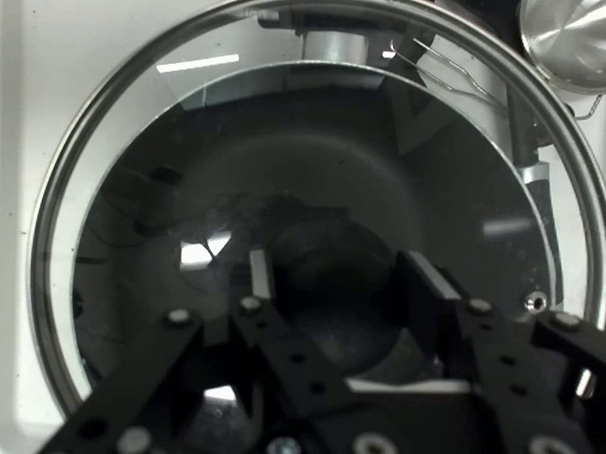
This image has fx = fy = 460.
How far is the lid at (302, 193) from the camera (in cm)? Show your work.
Physical span ~ 24.0 cm
Endpoints: (36, 217), (597, 167)
Apparent span = sqrt((597 - 36)**2 + (217 - 167)**2) = 563 px
Depth = focal length * physical span / apparent span = 460 * 24.0 / 563 = 19.6 cm
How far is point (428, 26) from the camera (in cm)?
19.9
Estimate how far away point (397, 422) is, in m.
0.088
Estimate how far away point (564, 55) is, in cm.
27.6
